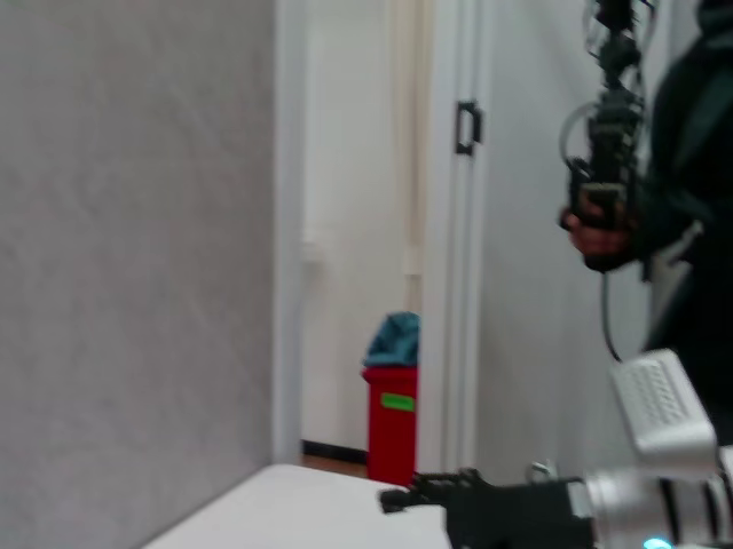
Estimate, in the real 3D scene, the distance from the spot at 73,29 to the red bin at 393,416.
203.4 cm

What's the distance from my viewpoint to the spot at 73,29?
54.2 cm

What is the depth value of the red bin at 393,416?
242.9 cm

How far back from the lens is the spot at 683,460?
36.2 cm

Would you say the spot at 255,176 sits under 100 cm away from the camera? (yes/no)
yes

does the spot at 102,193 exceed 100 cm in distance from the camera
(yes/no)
no

